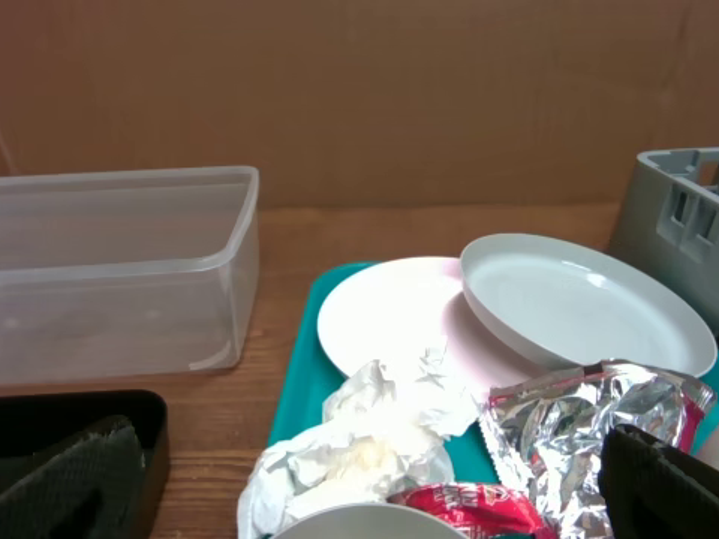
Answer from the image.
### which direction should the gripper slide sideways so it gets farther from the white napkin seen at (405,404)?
left

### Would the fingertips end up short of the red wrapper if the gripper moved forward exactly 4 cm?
Yes

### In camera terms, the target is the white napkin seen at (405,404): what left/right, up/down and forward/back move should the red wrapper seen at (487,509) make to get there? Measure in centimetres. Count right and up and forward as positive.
[-4.0, +4.9, +1.0]

